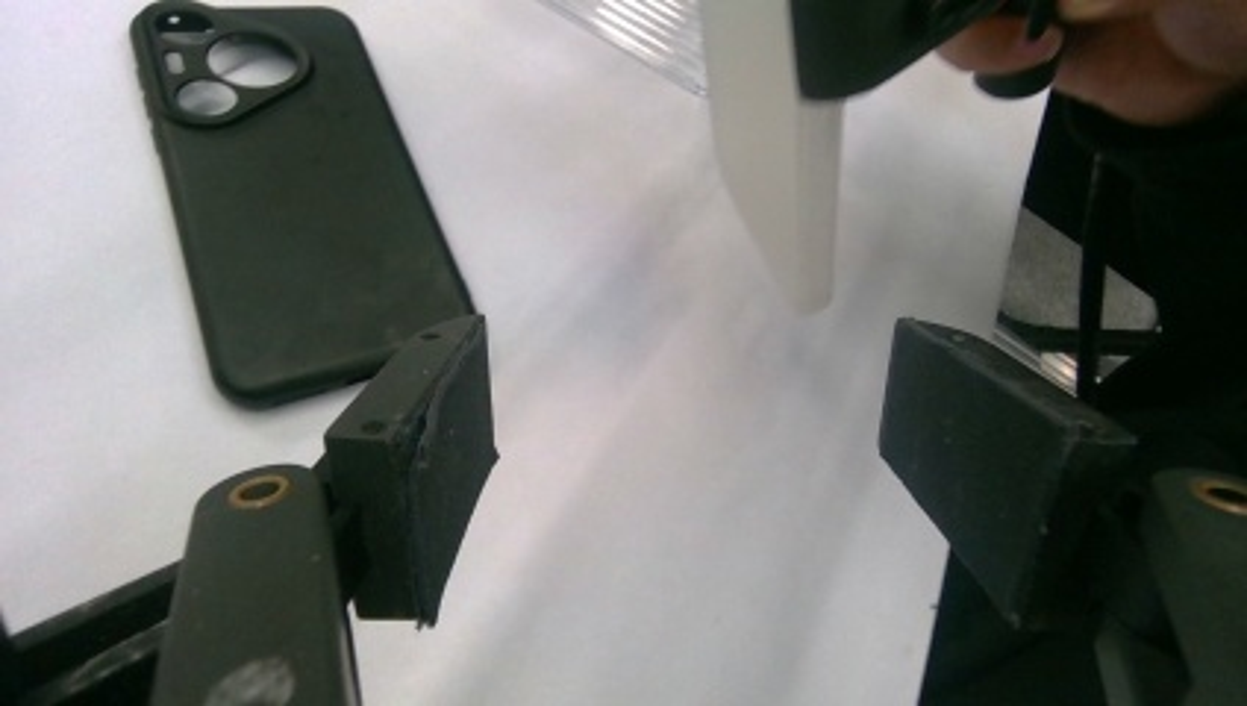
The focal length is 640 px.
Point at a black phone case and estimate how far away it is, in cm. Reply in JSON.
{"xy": [322, 272], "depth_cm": 19.9}
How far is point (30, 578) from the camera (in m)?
0.15
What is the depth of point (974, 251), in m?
0.32
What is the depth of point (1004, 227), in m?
0.34
